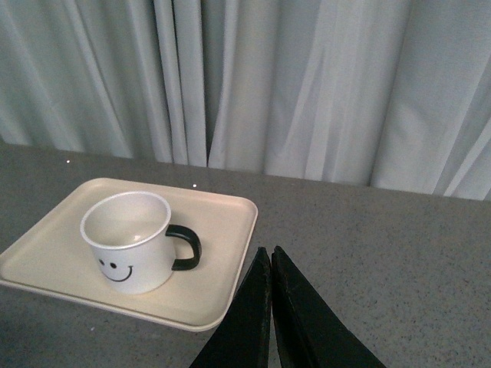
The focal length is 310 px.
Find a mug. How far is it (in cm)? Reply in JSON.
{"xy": [128, 233], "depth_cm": 38.0}
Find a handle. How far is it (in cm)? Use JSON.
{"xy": [179, 231], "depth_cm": 32.8}
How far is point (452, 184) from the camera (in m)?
0.486
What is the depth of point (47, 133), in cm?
64.6
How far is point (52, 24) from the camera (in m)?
0.509
